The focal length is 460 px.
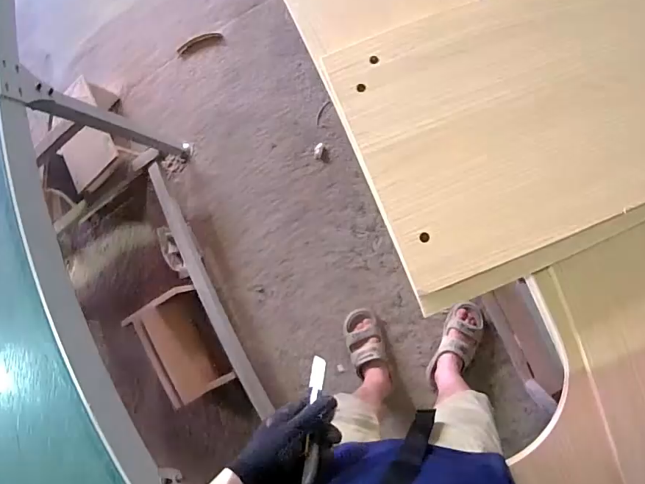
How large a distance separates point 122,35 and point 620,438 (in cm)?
198.2

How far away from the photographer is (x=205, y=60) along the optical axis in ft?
4.939

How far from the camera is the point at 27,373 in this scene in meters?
0.628

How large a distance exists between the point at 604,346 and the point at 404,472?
0.297m

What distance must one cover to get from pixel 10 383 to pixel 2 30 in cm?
70.5

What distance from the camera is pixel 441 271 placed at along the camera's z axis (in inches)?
19.43

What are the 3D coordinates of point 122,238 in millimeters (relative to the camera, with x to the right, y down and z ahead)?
(-729, -20, 1539)

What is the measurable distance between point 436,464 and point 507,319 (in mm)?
696

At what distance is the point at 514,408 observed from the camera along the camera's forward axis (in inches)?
49.46

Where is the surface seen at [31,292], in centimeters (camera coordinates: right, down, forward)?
(-47.2, 7.3, 61.9)

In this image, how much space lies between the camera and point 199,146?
1475 millimetres

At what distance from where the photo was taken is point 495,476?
0.488 meters

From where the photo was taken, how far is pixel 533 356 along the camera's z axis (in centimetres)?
107.2

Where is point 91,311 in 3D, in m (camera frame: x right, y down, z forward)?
(-0.867, 0.244, 1.523)

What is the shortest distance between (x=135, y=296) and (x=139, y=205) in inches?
12.49

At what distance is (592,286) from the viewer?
48.8cm

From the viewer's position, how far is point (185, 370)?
4.142ft
